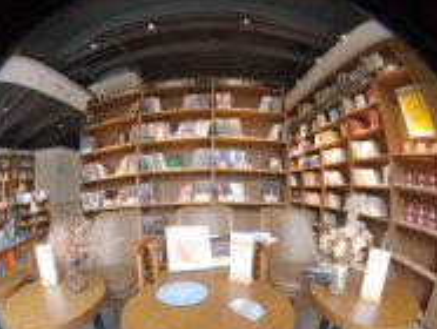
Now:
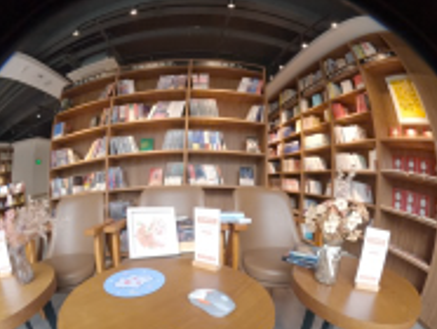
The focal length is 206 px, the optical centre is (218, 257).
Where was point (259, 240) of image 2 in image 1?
[283, 256]
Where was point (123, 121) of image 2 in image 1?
[152, 138]
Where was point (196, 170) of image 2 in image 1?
[223, 187]
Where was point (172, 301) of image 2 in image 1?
[216, 309]
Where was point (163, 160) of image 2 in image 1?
[192, 178]
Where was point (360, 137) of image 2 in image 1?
[374, 152]
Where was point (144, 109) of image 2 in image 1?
[172, 127]
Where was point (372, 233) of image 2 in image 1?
[375, 253]
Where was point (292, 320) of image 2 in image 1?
[311, 328]
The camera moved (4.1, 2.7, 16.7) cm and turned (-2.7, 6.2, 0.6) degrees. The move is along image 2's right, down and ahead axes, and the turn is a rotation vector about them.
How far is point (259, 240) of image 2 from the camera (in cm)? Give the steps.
In image 1: (283, 256)
Lens distortion: small
Without the rotation = (283, 256) rotated by (2.7, -6.2, -0.6) degrees = (259, 246)
Parallax in y = 246 - 240 = 6 px, too small to triangulate
Depth ≈ 135.0 cm
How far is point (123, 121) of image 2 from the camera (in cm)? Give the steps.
In image 1: (152, 138)
Lens distortion: too large to triangulate
Depth ≈ 165.2 cm
